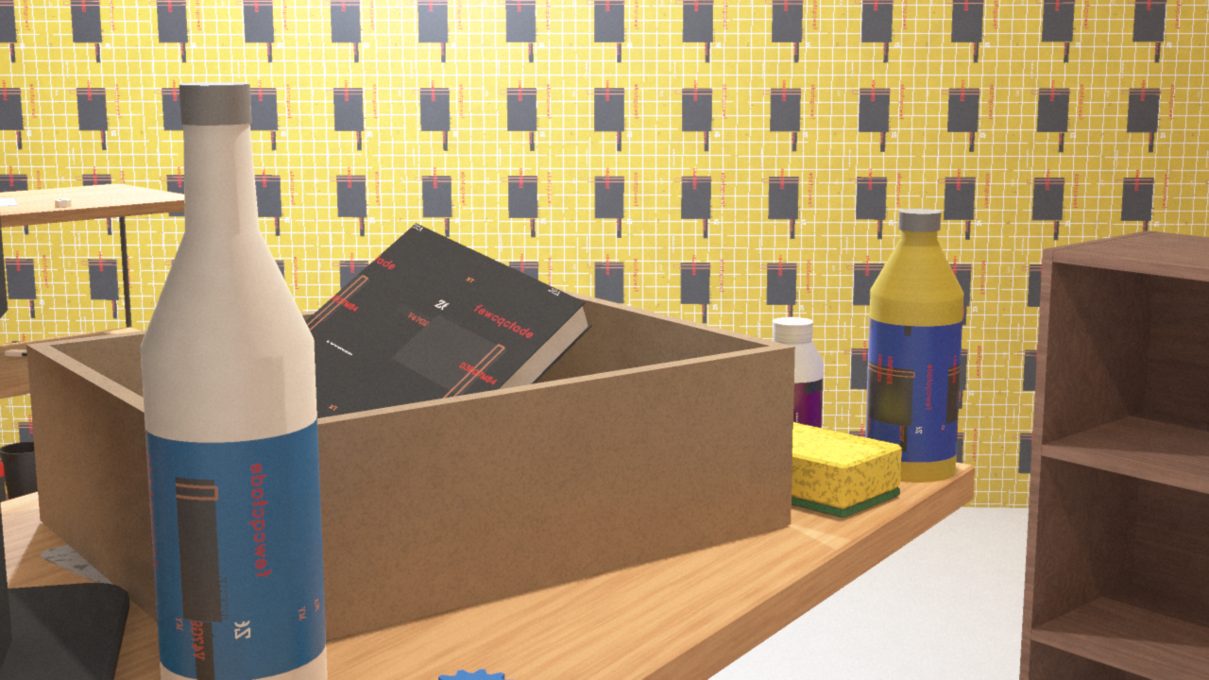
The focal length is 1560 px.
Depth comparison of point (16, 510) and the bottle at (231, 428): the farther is point (16, 510).
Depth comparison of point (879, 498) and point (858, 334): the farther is point (858, 334).
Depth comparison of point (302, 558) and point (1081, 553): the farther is point (1081, 553).
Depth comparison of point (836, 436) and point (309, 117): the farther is point (309, 117).
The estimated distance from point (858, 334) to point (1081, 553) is 149 cm.
